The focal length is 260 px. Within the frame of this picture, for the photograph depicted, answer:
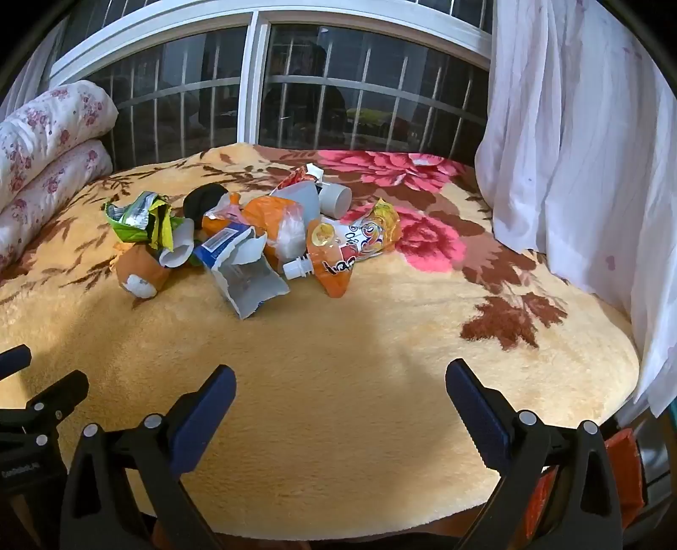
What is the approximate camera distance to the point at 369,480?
0.371 feet

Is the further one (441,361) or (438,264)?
(438,264)

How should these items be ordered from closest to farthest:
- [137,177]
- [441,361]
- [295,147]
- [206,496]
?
[206,496] < [441,361] < [137,177] < [295,147]

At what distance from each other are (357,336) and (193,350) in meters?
0.122

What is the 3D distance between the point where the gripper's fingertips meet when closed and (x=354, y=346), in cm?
6.0

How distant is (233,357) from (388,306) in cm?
14.4

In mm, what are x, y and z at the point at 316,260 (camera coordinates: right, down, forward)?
(-23, -31, 241)

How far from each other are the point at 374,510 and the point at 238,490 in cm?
7.2

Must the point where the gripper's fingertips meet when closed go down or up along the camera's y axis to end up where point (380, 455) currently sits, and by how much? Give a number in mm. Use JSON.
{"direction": "down", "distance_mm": 54}

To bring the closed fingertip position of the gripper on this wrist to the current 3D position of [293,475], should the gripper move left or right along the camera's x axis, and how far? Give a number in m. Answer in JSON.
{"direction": "left", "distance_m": 0.026}

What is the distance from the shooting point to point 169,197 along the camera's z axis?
361 mm

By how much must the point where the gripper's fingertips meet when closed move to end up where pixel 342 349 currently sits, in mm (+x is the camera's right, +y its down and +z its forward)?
(0, 3, 55)

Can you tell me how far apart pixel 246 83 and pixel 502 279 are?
2.216 ft

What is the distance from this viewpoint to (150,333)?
162 mm

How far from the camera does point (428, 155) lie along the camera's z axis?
61.4cm

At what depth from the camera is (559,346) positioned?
0.206 metres

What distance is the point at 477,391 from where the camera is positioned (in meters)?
0.081

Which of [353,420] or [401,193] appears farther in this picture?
[401,193]

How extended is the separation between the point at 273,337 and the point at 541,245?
548 millimetres

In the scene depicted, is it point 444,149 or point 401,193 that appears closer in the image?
point 401,193

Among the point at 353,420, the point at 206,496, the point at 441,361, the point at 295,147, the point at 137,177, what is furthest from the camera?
the point at 295,147

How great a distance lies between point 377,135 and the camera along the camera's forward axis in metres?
0.677

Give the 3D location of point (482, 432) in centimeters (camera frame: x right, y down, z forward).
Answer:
(4.9, 4.8, 7.1)

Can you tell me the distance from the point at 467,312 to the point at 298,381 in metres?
0.175

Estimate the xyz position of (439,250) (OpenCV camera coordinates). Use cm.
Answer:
(14.1, -6.2, 35.1)

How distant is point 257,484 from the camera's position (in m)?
0.103

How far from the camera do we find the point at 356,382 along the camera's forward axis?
0.533 ft
